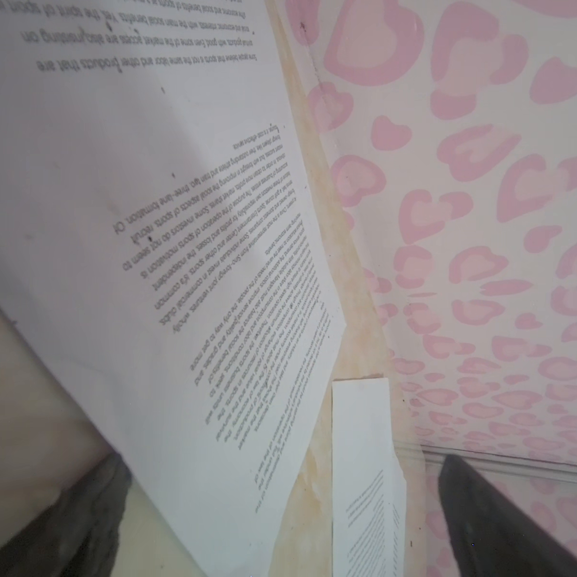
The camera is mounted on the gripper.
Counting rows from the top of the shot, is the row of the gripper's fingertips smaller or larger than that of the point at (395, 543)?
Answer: Smaller.
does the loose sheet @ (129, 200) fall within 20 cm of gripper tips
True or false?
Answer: True.
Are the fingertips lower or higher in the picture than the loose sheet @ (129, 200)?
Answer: Lower.
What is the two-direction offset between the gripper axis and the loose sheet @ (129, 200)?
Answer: Left by 4.9 cm, up by 6.4 cm.
